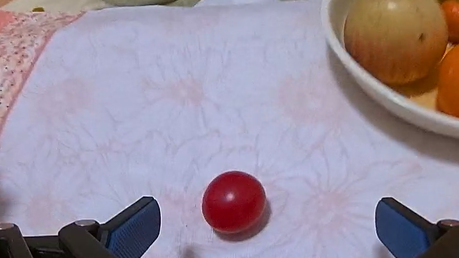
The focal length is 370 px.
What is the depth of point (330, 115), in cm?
24.0
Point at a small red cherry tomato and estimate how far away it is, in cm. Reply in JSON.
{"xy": [233, 202], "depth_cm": 17.9}
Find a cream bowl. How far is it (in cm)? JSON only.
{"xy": [386, 101], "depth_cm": 21.1}
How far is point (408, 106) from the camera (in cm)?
19.7
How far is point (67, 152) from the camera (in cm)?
22.9
